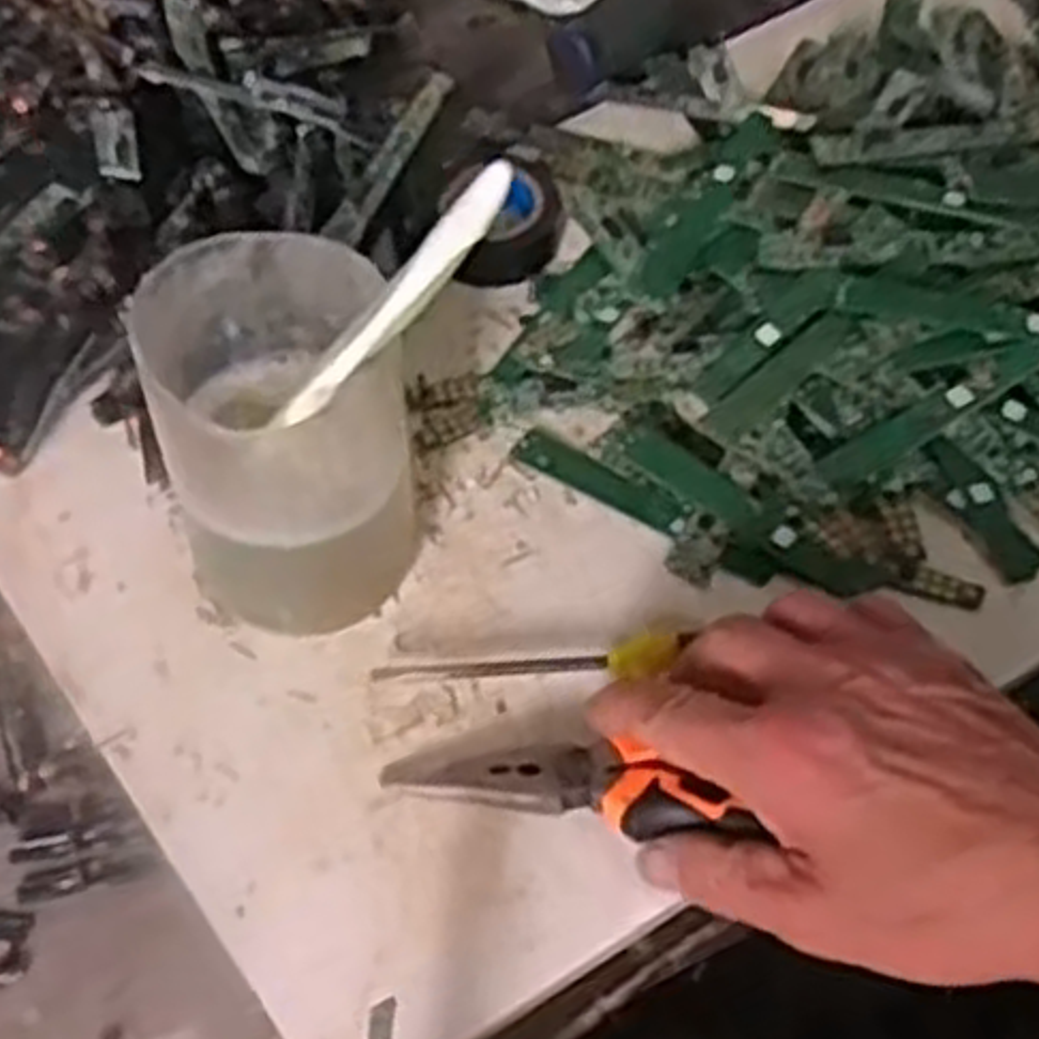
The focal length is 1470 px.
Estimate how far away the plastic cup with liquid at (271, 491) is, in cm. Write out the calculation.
Edges: (241, 231), (325, 634)
True size ≈ 12.5 cm
Size in pixels = √((325 − 241)² + (634 − 231)²) = 412 px
Distance = focal length × true size ÷ size in pixels = 1470 × 12.5 ÷ 412 = 44.6 cm
